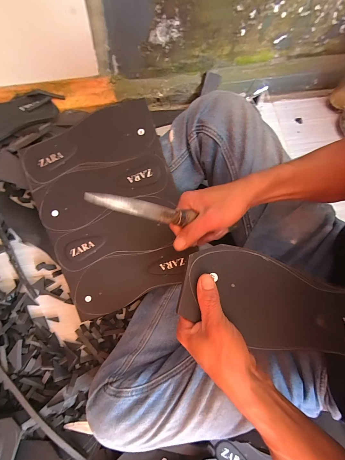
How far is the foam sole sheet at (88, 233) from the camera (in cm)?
41.0
